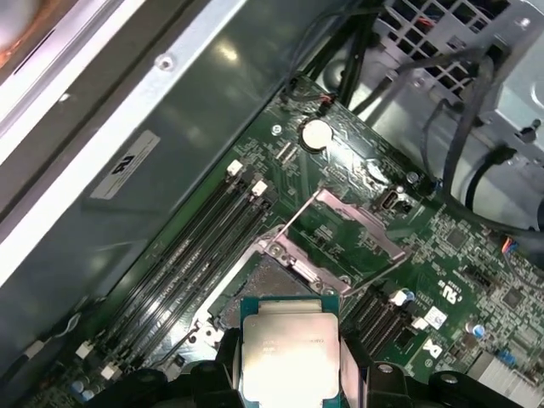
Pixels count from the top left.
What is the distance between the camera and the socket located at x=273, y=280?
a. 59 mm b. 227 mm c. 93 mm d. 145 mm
b
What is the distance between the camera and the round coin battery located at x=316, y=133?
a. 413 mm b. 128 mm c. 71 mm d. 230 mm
d
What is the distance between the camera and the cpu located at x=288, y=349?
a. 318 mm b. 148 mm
b
